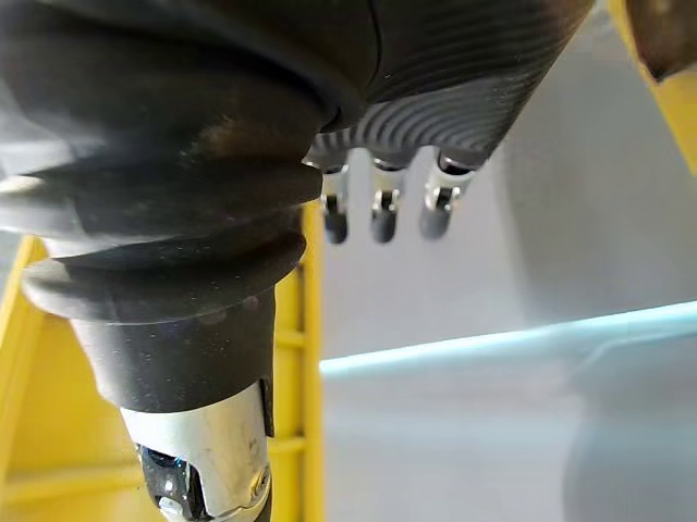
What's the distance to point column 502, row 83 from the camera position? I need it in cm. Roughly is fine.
About 9 centimeters from the camera.

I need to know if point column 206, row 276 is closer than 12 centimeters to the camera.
Yes.

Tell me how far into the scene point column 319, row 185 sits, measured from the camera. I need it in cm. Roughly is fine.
7 centimeters.

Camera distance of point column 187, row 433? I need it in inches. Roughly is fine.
I'd estimate 3 inches.

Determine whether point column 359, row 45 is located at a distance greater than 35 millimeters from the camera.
Yes.

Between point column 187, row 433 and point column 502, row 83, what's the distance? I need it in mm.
My estimate is 123 millimeters.

